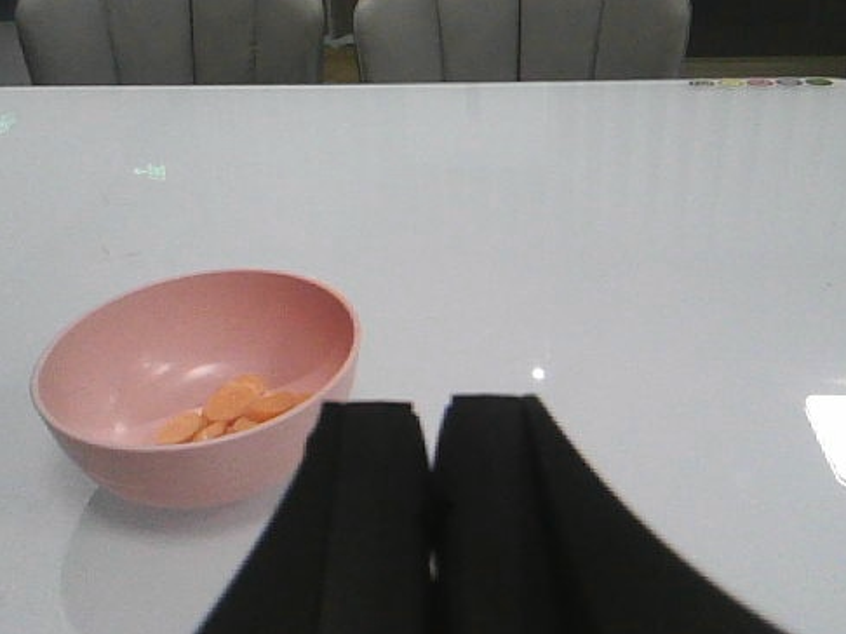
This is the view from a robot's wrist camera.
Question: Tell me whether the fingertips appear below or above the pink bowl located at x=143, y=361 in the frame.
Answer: below

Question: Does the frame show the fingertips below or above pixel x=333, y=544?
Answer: above

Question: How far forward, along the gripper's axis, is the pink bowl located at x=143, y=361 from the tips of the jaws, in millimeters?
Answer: 262

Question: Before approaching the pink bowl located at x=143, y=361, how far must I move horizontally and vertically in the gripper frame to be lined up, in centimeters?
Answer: 13.3 left; 13.2 down

